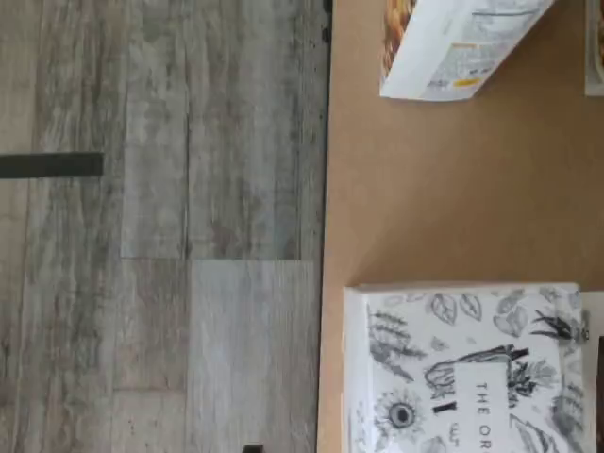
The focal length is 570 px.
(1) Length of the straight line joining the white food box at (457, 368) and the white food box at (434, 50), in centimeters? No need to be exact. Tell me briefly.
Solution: About 17 cm.
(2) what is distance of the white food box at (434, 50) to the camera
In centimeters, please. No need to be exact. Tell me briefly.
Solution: 28 cm or so.
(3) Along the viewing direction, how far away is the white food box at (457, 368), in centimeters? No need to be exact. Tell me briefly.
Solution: Depth: 16 cm.
